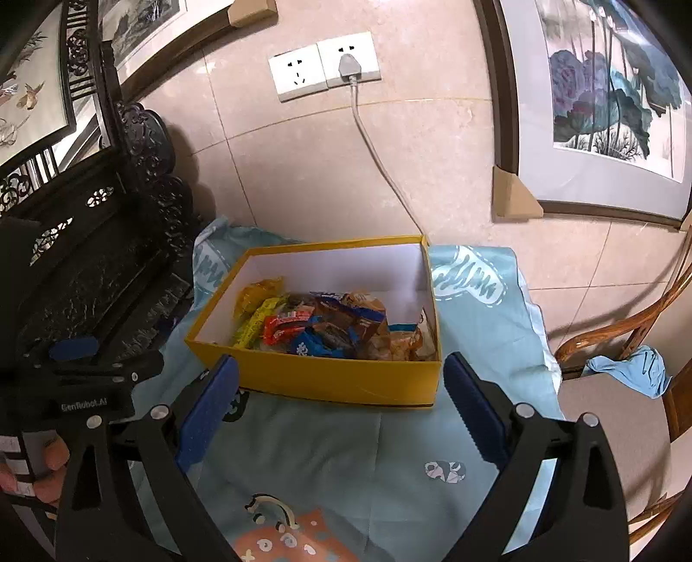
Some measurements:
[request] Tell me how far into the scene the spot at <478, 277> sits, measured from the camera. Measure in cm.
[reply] roughly 44.7 cm
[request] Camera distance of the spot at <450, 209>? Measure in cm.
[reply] roughly 43.6 cm
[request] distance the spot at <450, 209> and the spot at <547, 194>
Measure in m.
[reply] roughly 0.185 m
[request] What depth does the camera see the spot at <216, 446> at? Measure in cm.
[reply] roughly 29.7 cm
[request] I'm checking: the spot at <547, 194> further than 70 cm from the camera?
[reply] no
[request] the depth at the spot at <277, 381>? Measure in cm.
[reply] roughly 31.5 cm
